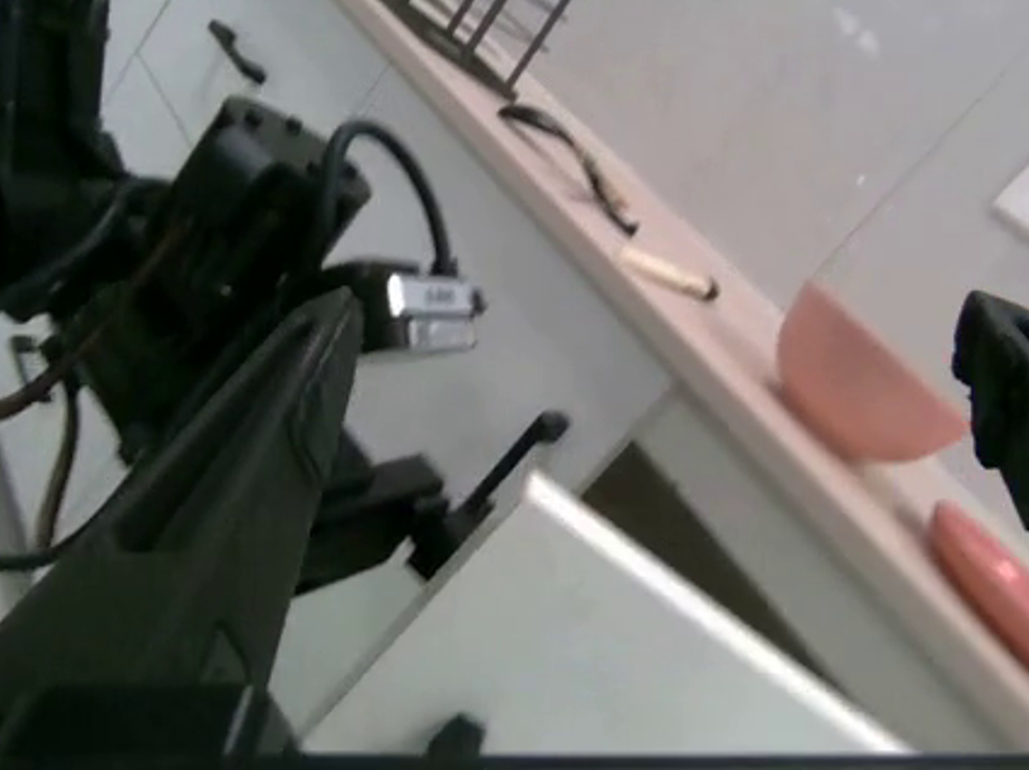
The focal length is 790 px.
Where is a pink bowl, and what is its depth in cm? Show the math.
Pixel: (858, 395)
Edges: (782, 329), (922, 456)
Apparent size = √((922 − 782)² + (456 − 329)²) = 189 px
Physical size ≈ 11.8 cm
Distance = focal length × physical size ÷ apparent size = 790 × 11.8 ÷ 189 = 49.3 cm
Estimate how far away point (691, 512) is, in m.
0.454
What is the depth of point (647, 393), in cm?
47.7
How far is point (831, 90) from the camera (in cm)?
110.2
